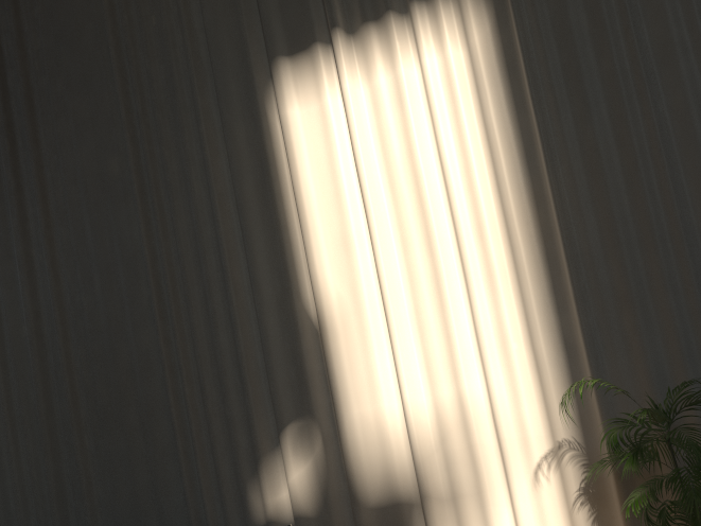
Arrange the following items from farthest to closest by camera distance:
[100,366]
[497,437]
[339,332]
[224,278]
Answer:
[100,366]
[224,278]
[339,332]
[497,437]

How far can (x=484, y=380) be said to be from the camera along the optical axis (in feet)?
22.0

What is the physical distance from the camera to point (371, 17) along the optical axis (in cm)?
735

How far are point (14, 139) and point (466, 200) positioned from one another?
4.66 meters

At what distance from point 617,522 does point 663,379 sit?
1006 mm

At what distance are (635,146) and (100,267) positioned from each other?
183 inches

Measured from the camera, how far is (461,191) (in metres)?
6.88

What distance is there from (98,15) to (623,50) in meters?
4.68

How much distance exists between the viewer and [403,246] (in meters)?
7.08

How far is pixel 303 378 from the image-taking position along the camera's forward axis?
7290 mm

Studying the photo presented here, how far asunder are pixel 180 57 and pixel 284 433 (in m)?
3.34

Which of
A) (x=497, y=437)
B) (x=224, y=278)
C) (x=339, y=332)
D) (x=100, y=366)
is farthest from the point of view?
(x=100, y=366)

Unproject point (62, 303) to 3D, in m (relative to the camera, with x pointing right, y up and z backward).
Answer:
(-2.67, -0.38, -8.55)

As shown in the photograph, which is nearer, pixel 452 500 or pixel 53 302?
pixel 452 500

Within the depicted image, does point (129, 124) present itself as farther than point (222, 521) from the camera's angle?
Yes

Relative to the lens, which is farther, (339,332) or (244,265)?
(244,265)

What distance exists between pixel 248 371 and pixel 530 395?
2.33 meters

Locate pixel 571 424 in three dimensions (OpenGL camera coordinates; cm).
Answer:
(151, -111, -637)

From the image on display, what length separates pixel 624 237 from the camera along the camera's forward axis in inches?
248

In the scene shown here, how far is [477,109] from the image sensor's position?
693 centimetres

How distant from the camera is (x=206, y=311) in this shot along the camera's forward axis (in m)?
7.84

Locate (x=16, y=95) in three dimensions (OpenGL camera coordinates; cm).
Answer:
(-320, 159, -905)

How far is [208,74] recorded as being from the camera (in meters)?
8.07
